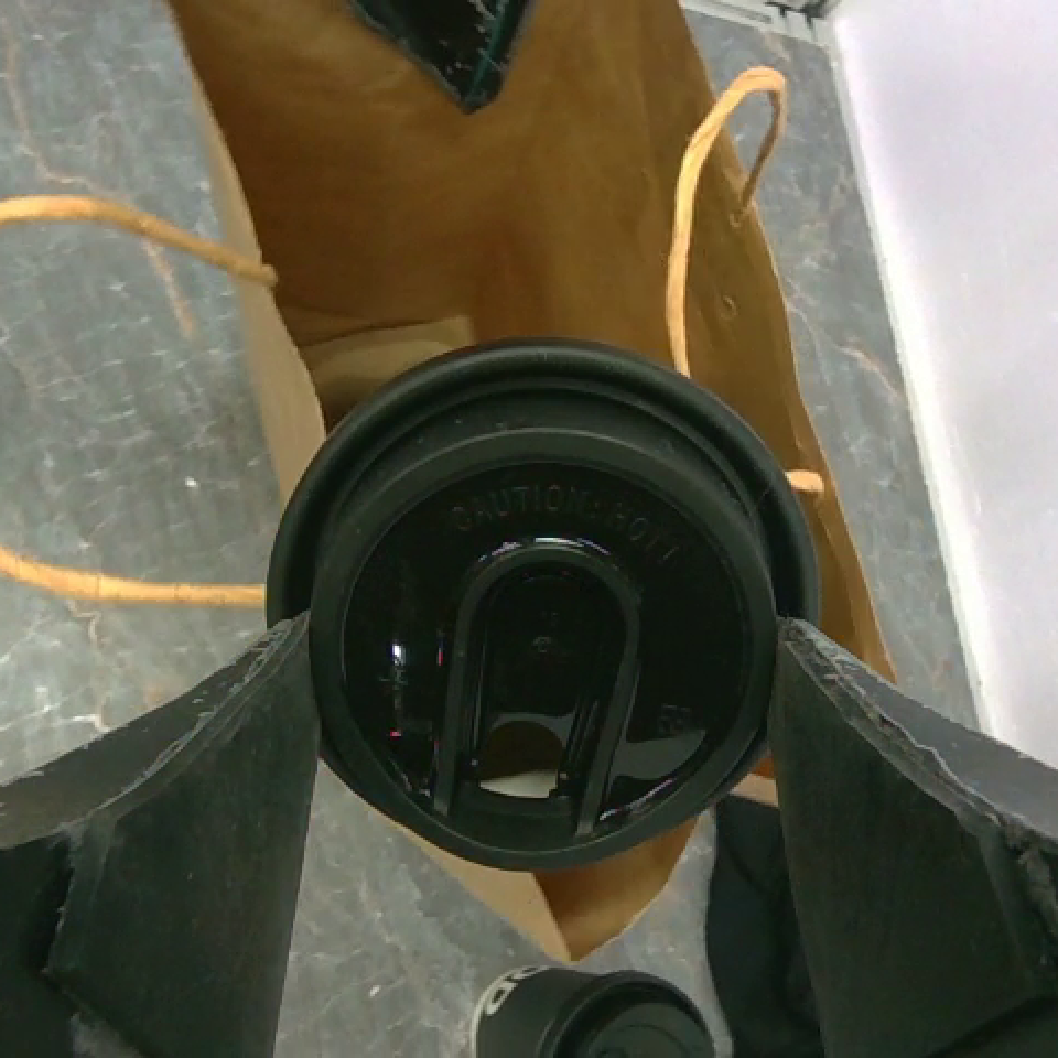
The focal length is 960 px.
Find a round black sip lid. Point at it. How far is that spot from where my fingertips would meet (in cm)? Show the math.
Where the fingertips would meet: at (547, 639), depth ≈ 15.0 cm
Round black sip lid: at (543, 585), depth ≈ 14.1 cm
Ahead = object depth - fingertip depth = 14.1 - 15.0 = -0.9 cm
Right of the fingertips ≈ -0.1 cm
Down from the fingertips ≈ -0.9 cm
Total distance = √(ahead² + right² + down²) = √((-0.9)² + (-0.1)² + (-0.9)²) = 1.3 cm
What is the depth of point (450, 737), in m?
0.14
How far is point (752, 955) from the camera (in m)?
0.56
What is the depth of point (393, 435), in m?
0.14
